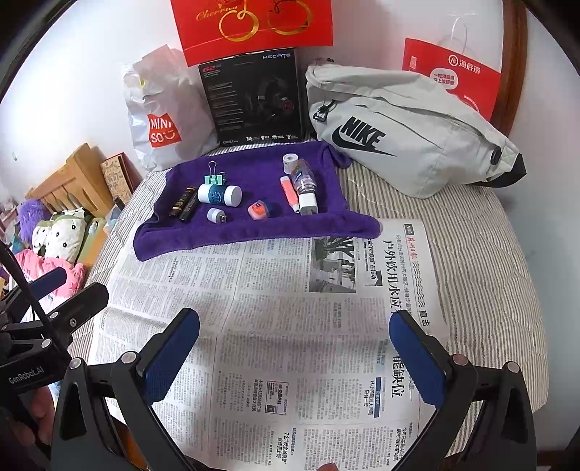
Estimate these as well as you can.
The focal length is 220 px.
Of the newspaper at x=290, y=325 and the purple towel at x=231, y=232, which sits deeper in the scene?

purple towel

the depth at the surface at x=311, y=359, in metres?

0.224

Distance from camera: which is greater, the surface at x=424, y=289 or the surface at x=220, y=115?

surface at x=220, y=115

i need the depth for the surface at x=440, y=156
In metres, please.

0.265

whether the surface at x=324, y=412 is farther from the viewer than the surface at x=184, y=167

No

